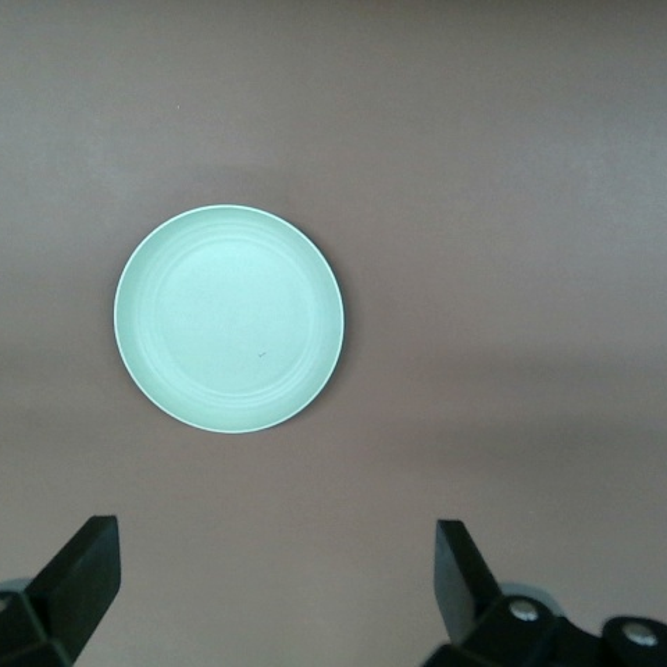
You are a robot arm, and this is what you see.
- Can you tell whether the green plate is broader than 10 cm?
A. Yes
B. No
- A
- Please tell me the depth of the green plate as seen from the camera.
A. 54 cm
B. 116 cm
C. 26 cm
- A
